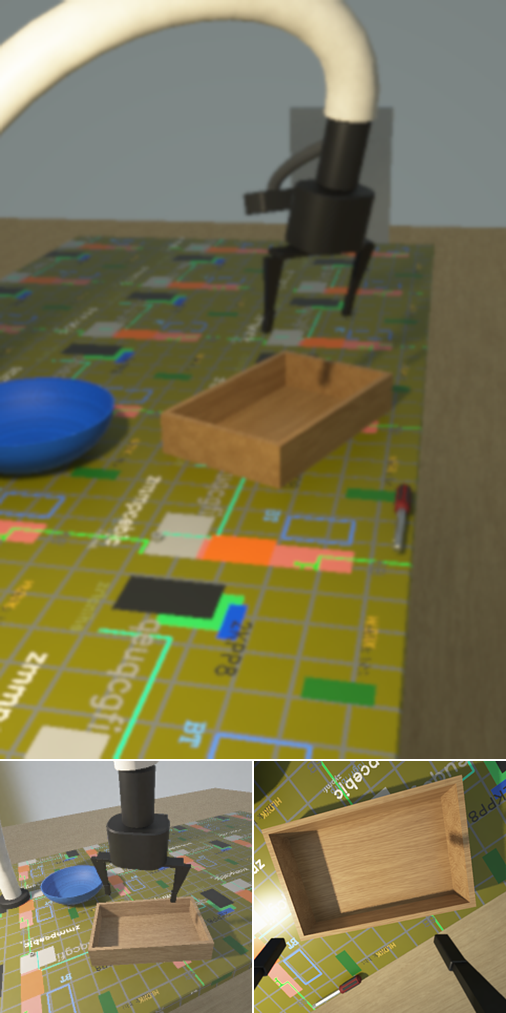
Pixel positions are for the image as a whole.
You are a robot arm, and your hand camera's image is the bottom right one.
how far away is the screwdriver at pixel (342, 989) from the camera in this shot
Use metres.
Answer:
0.271 m
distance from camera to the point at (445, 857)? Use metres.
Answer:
0.237 m
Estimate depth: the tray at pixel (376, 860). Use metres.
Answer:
0.237 m
